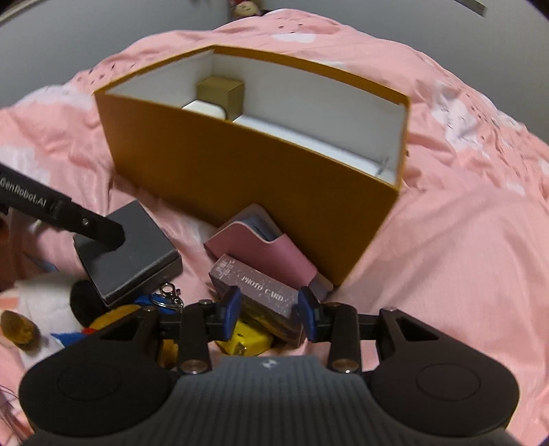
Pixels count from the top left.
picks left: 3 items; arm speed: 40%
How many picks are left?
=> There are 3 items left to pick.
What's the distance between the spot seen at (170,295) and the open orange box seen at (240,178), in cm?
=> 10.7 centimetres
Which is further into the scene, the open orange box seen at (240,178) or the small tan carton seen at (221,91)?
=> the small tan carton
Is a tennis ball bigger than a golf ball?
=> Yes, a tennis ball is bigger than a golf ball.
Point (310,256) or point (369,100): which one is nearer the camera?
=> point (310,256)
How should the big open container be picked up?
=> Grip one of its side walls.
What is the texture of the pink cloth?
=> The pink cloth looks soft and is covered in wrinkles and folds.
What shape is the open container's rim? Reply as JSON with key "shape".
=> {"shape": "rounded rectangle"}
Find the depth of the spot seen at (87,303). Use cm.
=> 15.1 centimetres
